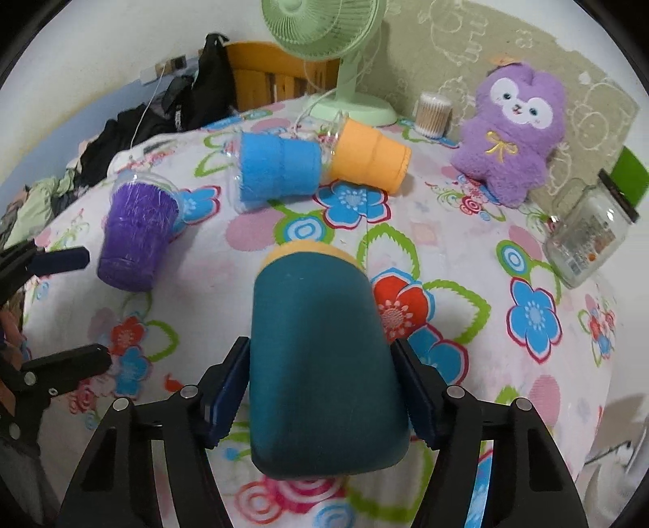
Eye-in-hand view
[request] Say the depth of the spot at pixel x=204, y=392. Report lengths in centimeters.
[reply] approx. 7.2 cm
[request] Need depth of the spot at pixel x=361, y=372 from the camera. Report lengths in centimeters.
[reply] approx. 8.4 cm
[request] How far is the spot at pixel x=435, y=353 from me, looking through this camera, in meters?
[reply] approx. 0.157 m
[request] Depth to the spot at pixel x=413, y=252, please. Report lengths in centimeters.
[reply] approx. 20.5 cm
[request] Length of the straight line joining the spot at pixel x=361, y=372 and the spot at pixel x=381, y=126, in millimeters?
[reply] approx. 408 mm
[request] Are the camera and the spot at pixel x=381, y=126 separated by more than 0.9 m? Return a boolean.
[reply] false
